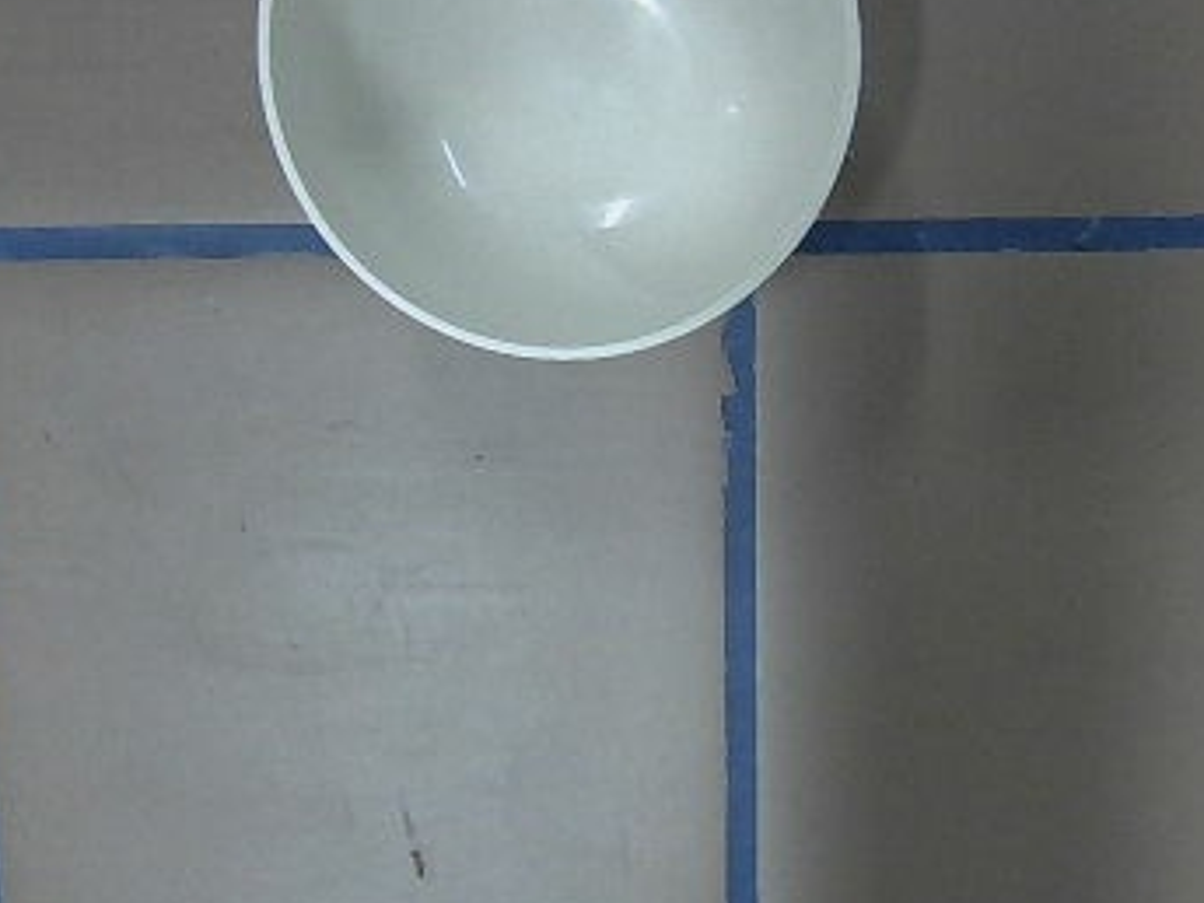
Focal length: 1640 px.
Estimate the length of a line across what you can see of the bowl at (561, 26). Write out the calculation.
Actual span: about 15.4 cm
Edges: (260, 47), (859, 47)
Span in pixels = 859 - 260 = 599 px
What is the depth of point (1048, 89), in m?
0.476
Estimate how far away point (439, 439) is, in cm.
50.1
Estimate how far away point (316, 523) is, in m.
0.507
